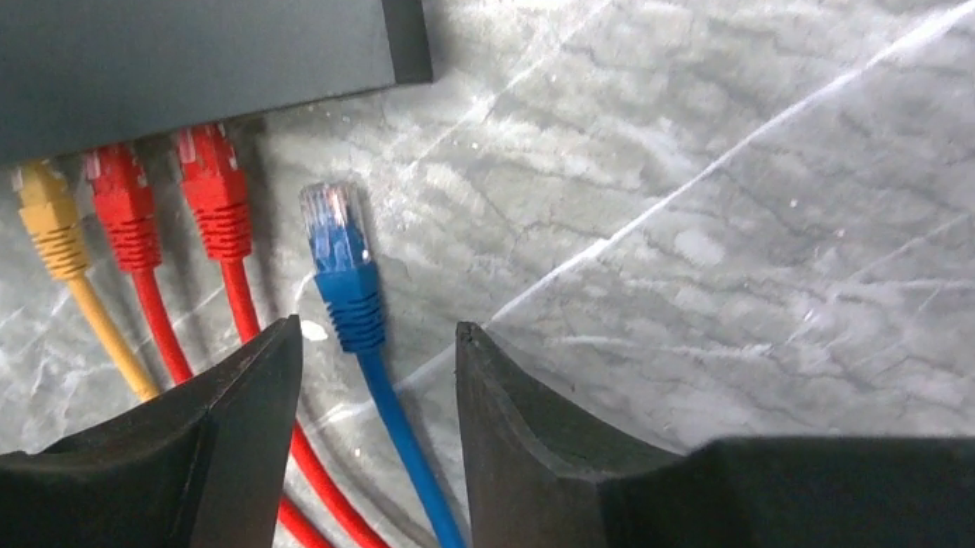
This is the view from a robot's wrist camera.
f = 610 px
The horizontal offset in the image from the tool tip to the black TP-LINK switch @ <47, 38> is 8 centimetres to the left.
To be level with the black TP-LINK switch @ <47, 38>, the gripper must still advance 5 centimetres.
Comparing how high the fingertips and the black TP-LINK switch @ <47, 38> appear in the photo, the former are lower.
